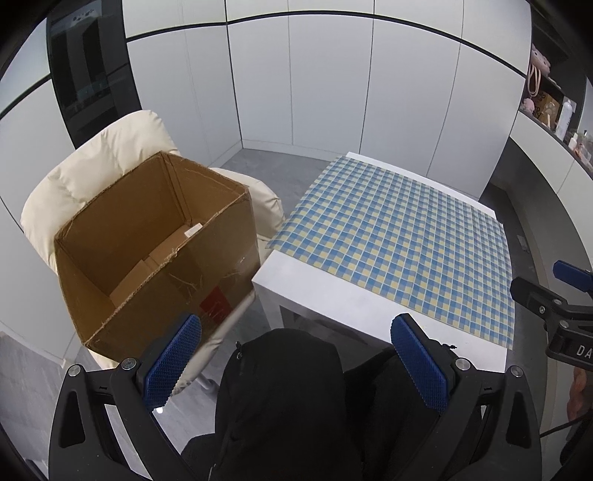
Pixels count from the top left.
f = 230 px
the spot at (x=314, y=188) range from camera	565 mm.
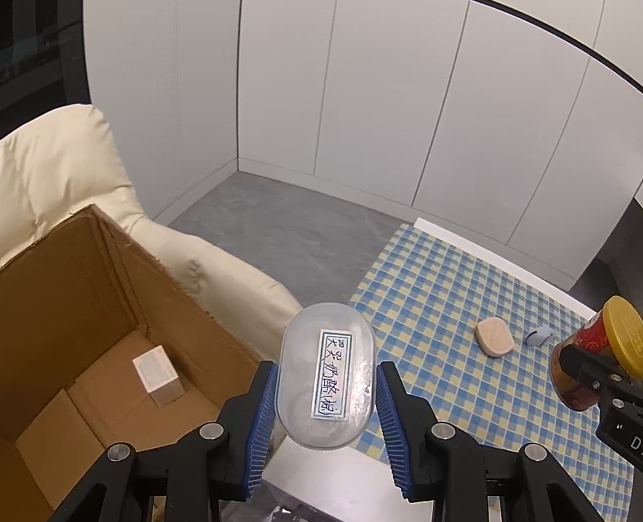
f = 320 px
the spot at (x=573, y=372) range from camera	136 mm.
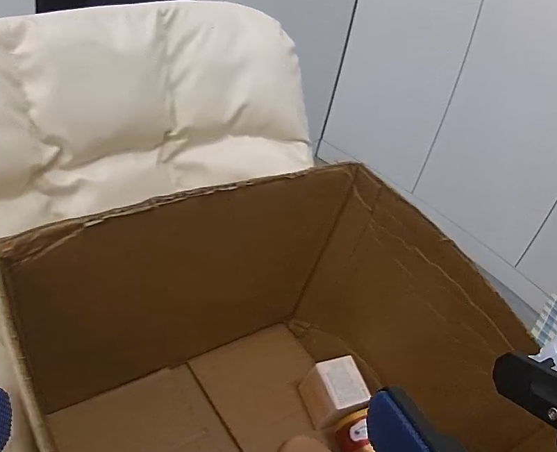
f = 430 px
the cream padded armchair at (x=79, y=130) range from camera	389 mm.
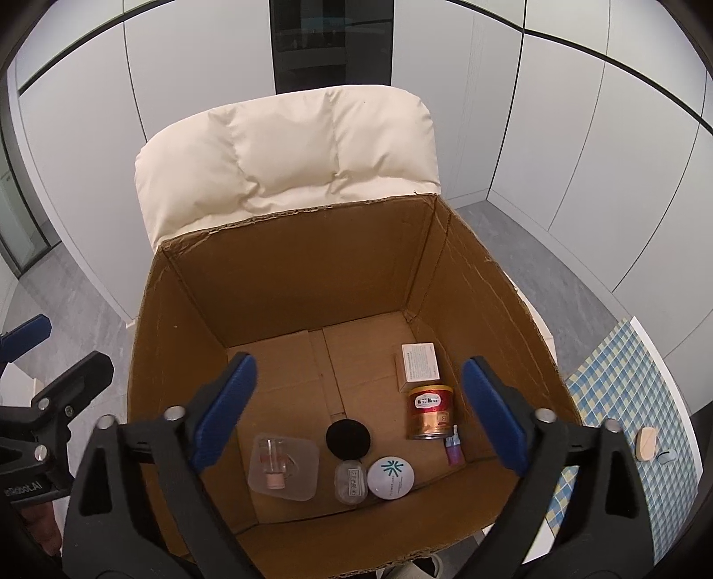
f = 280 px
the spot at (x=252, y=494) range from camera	246 mm.
